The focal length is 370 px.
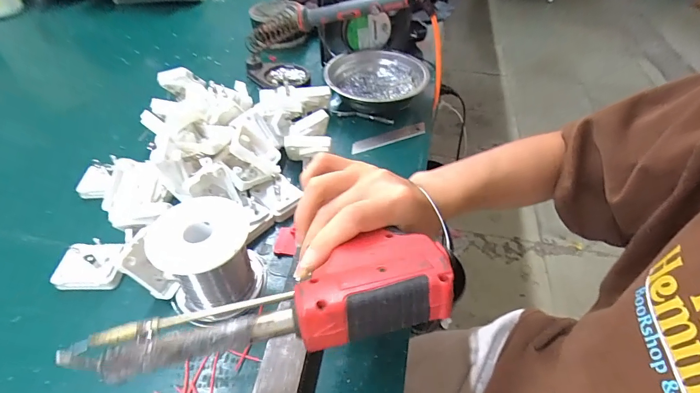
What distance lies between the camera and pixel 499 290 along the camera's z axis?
1.12 meters

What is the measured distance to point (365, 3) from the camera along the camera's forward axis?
423 mm

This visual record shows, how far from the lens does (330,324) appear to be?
0.17 meters

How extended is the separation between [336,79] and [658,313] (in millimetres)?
407

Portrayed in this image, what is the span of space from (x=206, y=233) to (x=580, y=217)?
358 mm

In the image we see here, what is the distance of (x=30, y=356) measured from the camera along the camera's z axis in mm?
256

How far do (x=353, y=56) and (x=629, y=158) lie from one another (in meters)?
0.34

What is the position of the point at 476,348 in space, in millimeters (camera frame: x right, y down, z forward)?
(144, 173, 414)

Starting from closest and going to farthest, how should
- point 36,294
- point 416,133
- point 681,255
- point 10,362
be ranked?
point 681,255 < point 10,362 < point 36,294 < point 416,133

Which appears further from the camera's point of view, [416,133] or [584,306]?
[584,306]

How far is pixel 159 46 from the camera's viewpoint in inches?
25.32

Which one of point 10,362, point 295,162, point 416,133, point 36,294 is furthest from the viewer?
point 416,133

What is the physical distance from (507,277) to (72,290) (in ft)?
3.72

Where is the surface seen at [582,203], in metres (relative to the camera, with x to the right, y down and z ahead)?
(0.234, 0.007, 0.368)

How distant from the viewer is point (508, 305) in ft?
3.55

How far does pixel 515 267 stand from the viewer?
1177 millimetres

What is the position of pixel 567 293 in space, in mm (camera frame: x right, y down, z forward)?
(658, 293, 1105)

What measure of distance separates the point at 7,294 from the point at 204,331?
0.24m

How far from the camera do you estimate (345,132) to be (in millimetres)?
438

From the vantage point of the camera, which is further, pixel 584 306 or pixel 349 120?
pixel 584 306

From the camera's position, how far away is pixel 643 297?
23.5cm

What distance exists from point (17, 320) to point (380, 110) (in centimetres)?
39.3

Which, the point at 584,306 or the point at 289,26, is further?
the point at 584,306
